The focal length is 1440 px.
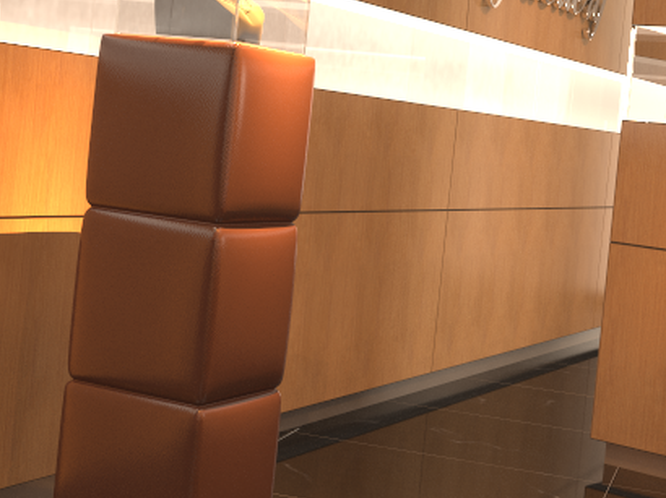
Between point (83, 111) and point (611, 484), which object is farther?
point (611, 484)

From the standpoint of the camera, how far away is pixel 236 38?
3833 millimetres

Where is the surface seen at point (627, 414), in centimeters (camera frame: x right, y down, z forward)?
(122, 68, 604)

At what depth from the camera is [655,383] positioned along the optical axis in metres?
5.97

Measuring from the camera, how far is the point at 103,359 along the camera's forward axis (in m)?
4.01

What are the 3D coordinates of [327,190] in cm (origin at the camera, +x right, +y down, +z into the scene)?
(-2, -25, 612)

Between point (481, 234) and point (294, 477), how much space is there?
2.74 meters

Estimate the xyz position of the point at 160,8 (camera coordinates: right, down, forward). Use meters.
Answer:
(-0.48, -0.66, 3.94)

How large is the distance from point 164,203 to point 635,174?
2.72 meters

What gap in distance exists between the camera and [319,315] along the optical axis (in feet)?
20.3

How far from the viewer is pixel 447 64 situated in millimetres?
7109

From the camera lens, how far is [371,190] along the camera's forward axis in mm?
6500

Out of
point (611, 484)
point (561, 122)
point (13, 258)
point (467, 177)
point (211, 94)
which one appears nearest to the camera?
point (211, 94)

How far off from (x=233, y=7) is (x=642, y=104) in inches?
105

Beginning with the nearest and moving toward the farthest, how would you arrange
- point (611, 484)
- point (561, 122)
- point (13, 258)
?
point (13, 258) < point (611, 484) < point (561, 122)

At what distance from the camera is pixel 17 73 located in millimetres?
4238

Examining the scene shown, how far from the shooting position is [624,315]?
605 cm

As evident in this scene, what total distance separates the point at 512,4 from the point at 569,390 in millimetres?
2126

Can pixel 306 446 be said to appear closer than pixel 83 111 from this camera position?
No

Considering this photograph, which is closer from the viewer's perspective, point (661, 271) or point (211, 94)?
point (211, 94)

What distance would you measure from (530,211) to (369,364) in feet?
7.02

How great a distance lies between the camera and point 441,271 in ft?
24.1

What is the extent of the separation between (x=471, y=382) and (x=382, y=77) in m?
2.11
